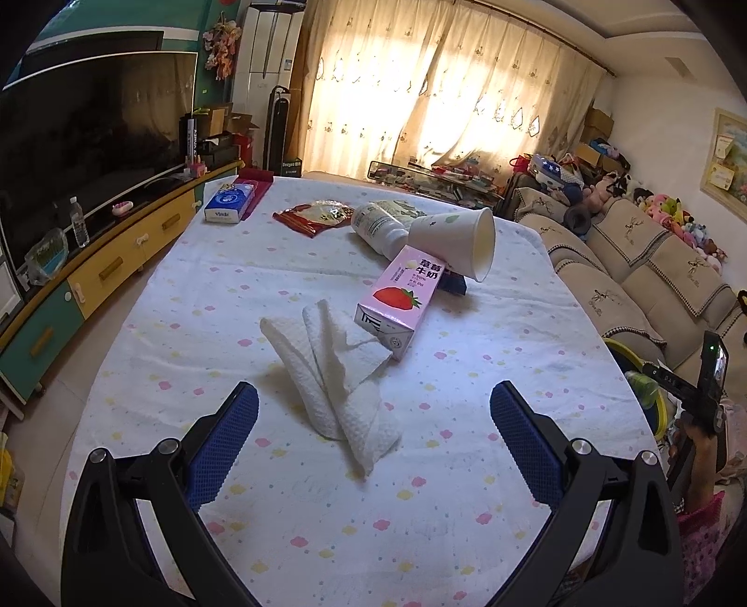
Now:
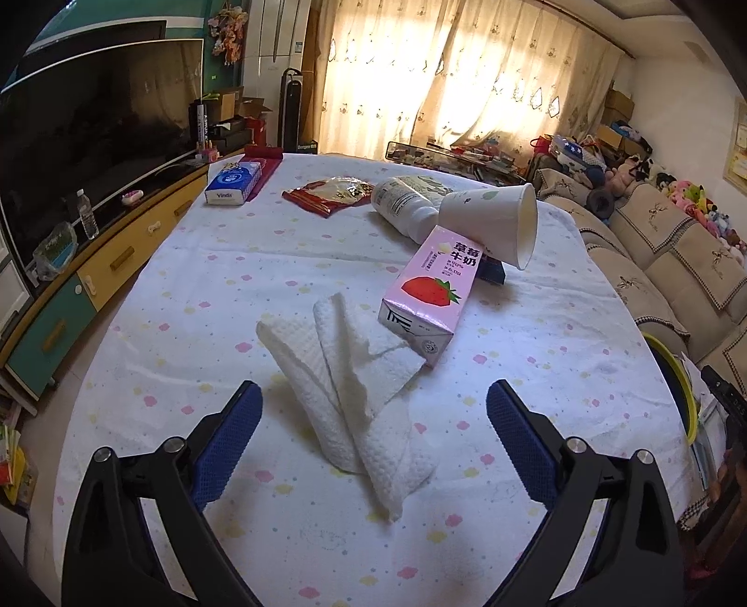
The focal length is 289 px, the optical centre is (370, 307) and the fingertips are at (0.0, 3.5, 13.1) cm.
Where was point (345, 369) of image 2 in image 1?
[328, 356]
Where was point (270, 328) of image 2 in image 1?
[271, 322]
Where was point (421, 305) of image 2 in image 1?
[388, 308]
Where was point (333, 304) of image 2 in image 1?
[318, 308]
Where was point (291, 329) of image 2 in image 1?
[288, 324]
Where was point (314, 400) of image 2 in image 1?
[305, 378]
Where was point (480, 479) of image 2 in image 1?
[440, 449]
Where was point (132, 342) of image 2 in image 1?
[146, 337]
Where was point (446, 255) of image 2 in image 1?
[412, 270]
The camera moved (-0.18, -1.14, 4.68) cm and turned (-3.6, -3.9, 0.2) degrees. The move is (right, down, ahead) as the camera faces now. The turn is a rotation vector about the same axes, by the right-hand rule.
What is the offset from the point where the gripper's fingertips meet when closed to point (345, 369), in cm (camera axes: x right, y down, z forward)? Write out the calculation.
Same point in image 1: (328, 356)
Lens distortion: small
With the camera's turn undone = (328, 356) rotated by (3.6, 3.9, -0.2) degrees = (348, 337)
Disparity in y = 337 − 369 = -32 px
Pixels from centre = 337 − 307 = 30 px
Depth = (focal length × move down − pixels from centre × move ahead) / disparity = (289 × (-1.14) − 30 × 4.68) / (-32) = (-329.46 − 140.4) / (-32) = -469.86 / (-32) = 14.7 cm
Right of the camera = (x − centre x) × depth / focal length = (345 − 370) × 14.7 / 289 = -1.3 cm
Down from the camera = (y − centre y) × depth / focal length = (369 − 307) × 14.7 / 289 = 3.2 cm
Offset = (right, down, depth) − fingertips = (-1.3, 3.2, 14.7) − (0.0, 3.5, 13.1) = (-1.3, -0.3, 1.6) cm
If I closed now, would that point be between the fingertips? no
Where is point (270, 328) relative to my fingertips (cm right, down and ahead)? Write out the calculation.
Same point in image 1: (271, 322)
Lens distortion: small
With the camera's turn undone = (271, 322) rotated by (3.6, 3.9, -0.2) degrees = (293, 304)
Disparity in y = 304 − 328 = -24 px
Pixels from centre = 304 − 307 = -3 px
Depth = (focal length × move down − pixels from centre × move ahead) / disparity = (289 × (-1.14) − (-3) × 4.68) / (-24) = (-329.46 − (-14.04)) / (-24) = -315.42 / (-24) = 13.1 cm
Right of the camera ≈ -4.7 cm
Down from the camera ≈ 1.0 cm
Offset = (right, down, depth) − fingertips = (-4.7, 1.0, 13.1) − (0.0, 3.5, 13.1) = (-4.7, -2.5, 0.0) cm
If I closed now, would that point be between the fingertips? no
